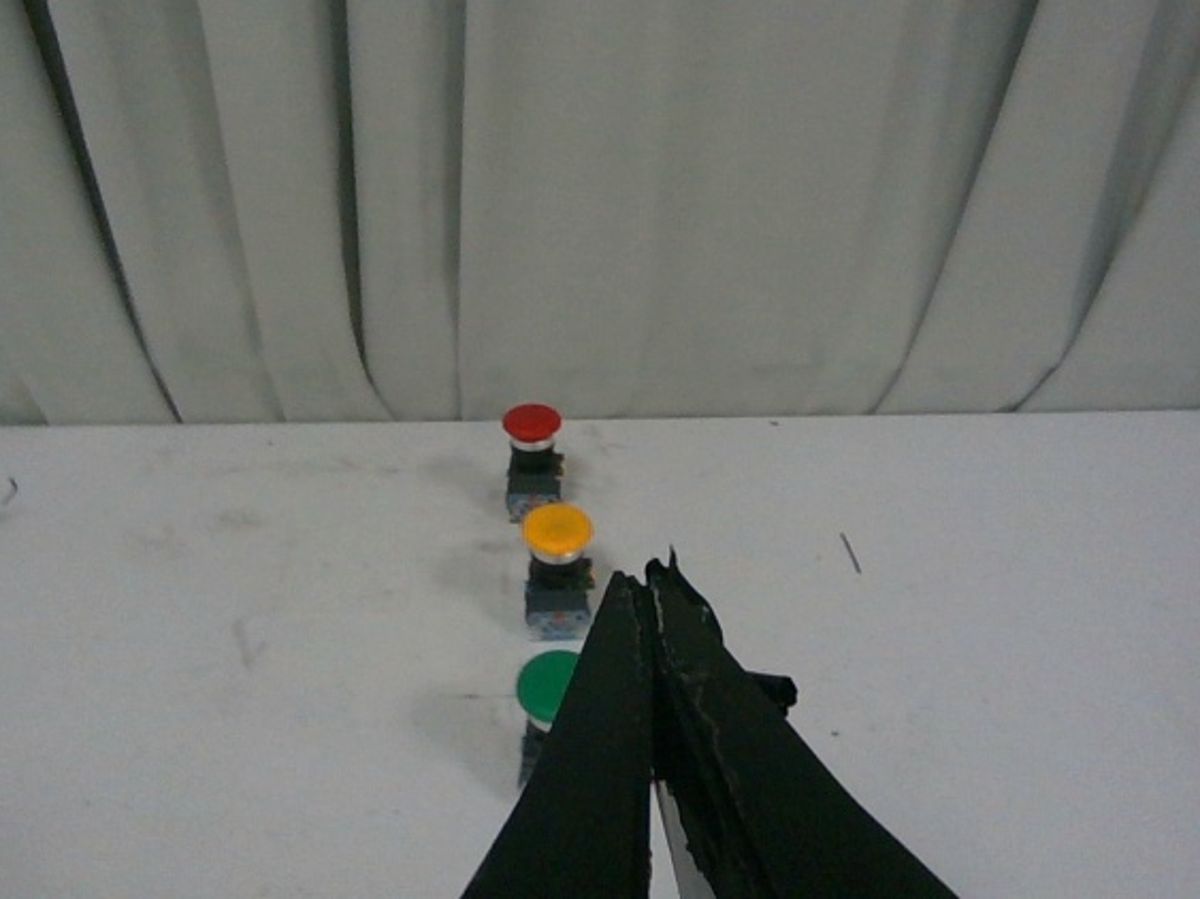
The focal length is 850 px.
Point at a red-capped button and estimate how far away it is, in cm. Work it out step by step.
Location: (531, 420)
Opposite edges: (504, 422), (559, 422)
Apparent size = 559 − 504 = 55 px
Physical size ≈ 3.5 cm
Depth = focal length × physical size / apparent size = 850 × 3.5 / 55 = 54.1 cm
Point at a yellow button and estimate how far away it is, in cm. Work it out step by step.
Location: (557, 531)
Opposite edges: (523, 531), (591, 531)
Apparent size = 591 − 523 = 68 px
Physical size ≈ 3.6 cm
Depth = focal length × physical size / apparent size = 850 × 3.6 / 68 = 45.0 cm
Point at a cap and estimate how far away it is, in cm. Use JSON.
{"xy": [542, 674], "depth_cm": 36.5}
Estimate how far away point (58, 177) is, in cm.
55.0
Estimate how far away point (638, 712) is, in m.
0.07
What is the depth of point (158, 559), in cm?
54.5
